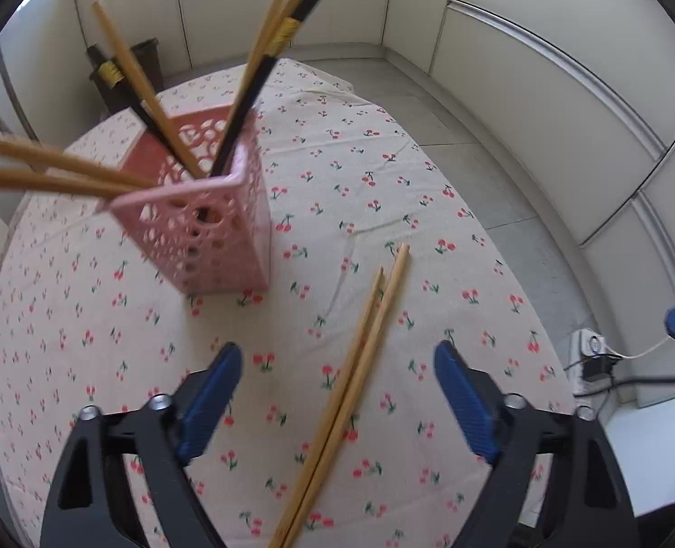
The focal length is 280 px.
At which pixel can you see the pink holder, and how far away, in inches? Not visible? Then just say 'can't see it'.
<213, 231>, 4.8 inches
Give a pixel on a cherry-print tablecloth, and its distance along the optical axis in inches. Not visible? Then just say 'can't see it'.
<431, 195>, 9.3 inches
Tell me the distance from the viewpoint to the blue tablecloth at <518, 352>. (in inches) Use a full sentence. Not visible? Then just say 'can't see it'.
can't see it
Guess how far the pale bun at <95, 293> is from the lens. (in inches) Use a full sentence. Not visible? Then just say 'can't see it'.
can't see it
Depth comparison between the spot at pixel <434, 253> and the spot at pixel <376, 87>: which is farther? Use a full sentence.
Of the two, the spot at pixel <434, 253> and the spot at pixel <376, 87>, the farther is the spot at pixel <376, 87>.
